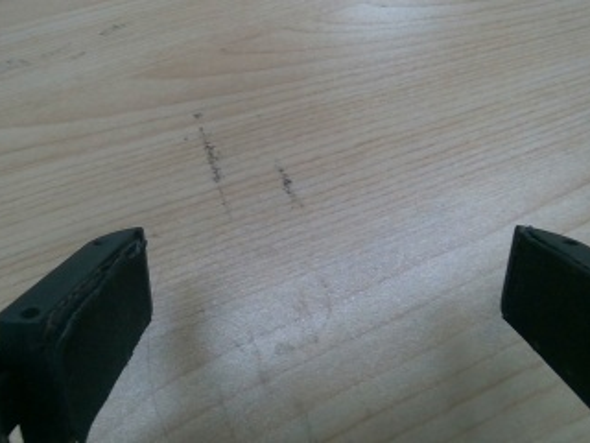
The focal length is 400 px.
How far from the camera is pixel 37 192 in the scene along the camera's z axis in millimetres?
131

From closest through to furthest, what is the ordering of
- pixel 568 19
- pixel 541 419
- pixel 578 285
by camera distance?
pixel 578 285
pixel 541 419
pixel 568 19

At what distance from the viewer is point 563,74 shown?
0.150m

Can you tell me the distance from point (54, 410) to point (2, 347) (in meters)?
0.012

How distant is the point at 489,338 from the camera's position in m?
0.113

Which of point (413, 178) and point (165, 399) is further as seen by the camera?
point (413, 178)

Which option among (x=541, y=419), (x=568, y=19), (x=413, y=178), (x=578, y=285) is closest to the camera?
(x=578, y=285)

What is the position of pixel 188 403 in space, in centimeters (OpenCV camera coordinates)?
(-2.9, 4.9, 10.6)

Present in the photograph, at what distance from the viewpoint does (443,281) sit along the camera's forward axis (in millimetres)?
120

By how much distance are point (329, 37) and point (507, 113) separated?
72 millimetres

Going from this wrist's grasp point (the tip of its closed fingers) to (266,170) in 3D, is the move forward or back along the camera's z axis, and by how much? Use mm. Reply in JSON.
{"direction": "forward", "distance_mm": 21}

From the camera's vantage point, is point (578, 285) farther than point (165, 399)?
No

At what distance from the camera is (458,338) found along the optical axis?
11.3 centimetres

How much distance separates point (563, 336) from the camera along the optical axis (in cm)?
7.9

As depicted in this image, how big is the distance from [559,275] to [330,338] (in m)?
0.058

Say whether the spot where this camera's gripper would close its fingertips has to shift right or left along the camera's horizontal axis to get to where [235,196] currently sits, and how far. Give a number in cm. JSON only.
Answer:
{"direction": "left", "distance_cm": 2.6}

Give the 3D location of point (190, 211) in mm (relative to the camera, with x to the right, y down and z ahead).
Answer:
(-34, -3, 129)

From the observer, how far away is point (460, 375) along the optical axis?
109mm

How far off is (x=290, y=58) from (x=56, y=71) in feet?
0.299

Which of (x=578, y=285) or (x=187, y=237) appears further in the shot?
(x=187, y=237)

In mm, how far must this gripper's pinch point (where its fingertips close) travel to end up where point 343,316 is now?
21

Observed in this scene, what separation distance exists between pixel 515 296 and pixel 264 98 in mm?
103

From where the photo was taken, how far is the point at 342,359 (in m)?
0.111

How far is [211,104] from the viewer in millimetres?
145

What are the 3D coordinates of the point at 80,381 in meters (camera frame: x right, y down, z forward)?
(-0.035, 0.026, 0.064)

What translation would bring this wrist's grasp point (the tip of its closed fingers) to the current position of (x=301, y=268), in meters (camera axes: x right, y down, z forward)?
(-0.004, 0.007, 0.007)

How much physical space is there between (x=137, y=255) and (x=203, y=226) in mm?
43
